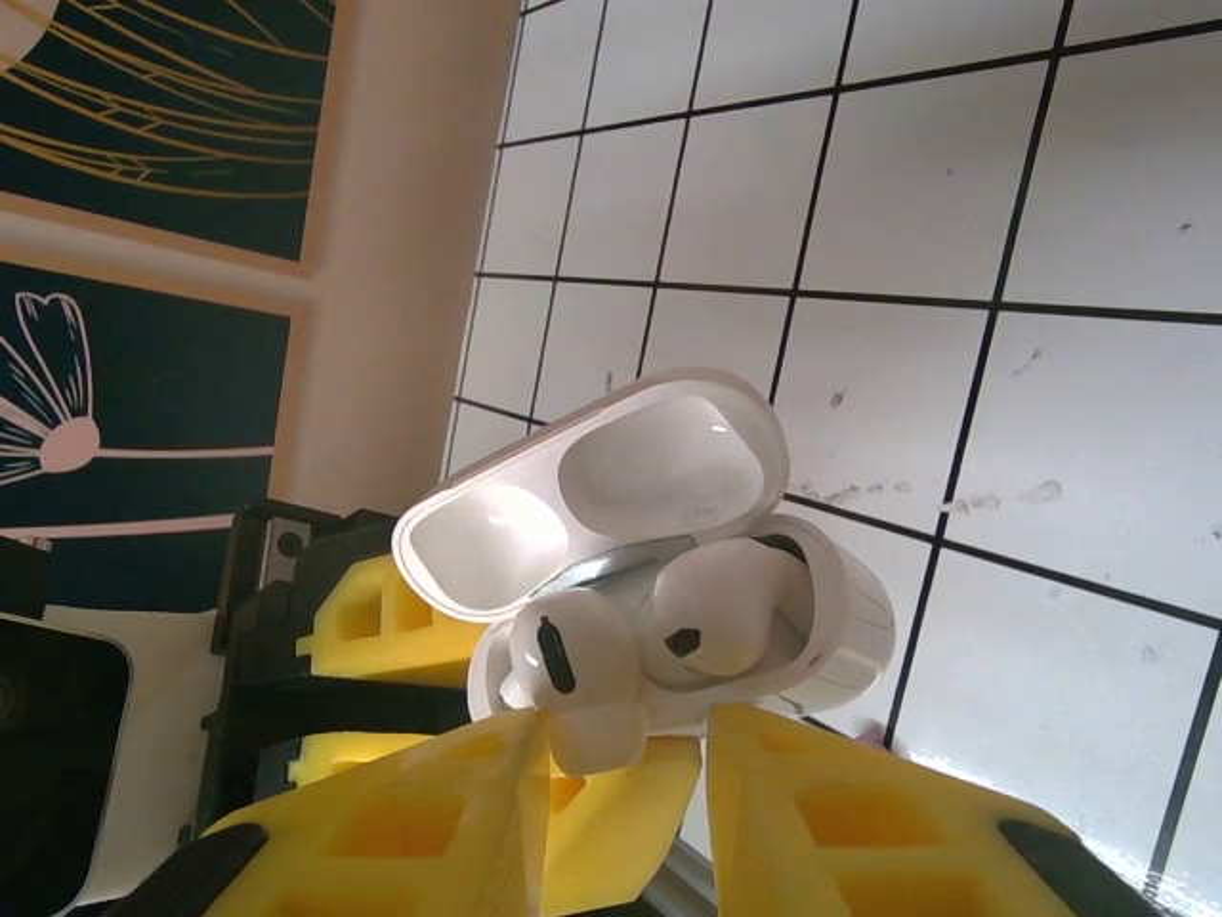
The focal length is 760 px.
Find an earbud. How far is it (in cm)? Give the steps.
Location: (715, 606)
Opposite edges: (637, 626), (811, 592)
Size in pixels = sqrt((811 - 637)^2 + (626 - 592)^2) = 177 px
True size: about 2.5 cm
Depth = focal length * true size / size in pixels = 760 * 2.5 / 177 = 10.7 cm
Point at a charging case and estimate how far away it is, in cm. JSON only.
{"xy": [673, 467], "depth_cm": 11.1}
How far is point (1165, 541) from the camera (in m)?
0.260
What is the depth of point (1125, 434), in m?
0.271
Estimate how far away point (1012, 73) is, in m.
0.307
